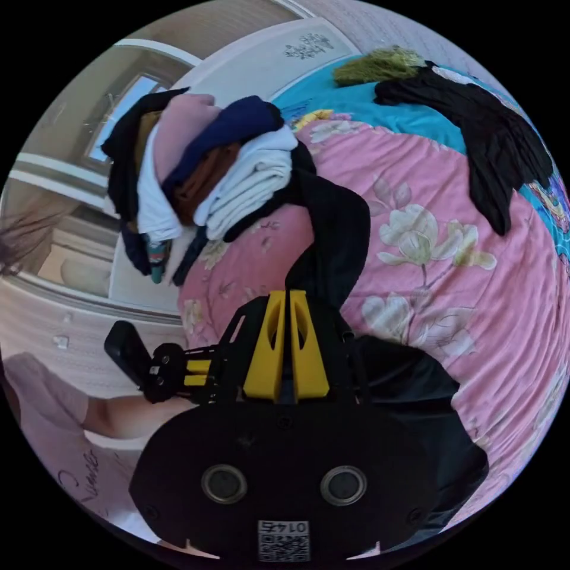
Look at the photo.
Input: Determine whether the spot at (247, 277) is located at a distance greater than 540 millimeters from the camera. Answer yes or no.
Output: No
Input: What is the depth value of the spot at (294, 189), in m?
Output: 0.307 meters
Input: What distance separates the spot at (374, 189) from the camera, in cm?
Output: 22.3 centimeters
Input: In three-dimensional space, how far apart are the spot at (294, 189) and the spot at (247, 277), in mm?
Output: 213 millimeters
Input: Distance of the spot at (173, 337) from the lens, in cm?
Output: 154.0 centimeters
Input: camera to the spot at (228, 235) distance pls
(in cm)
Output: 42.8 centimeters
